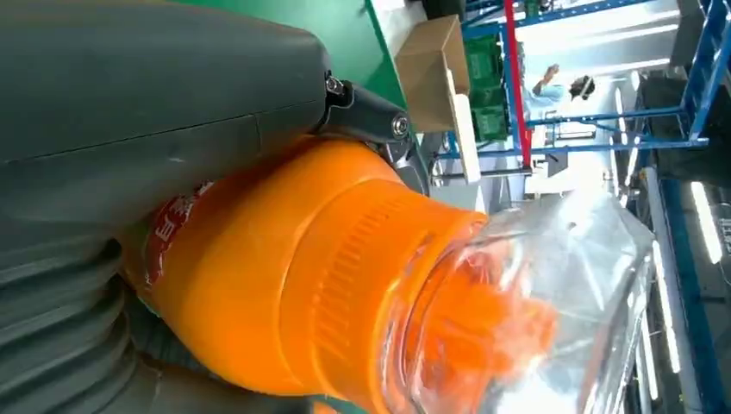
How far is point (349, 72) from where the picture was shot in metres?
0.66
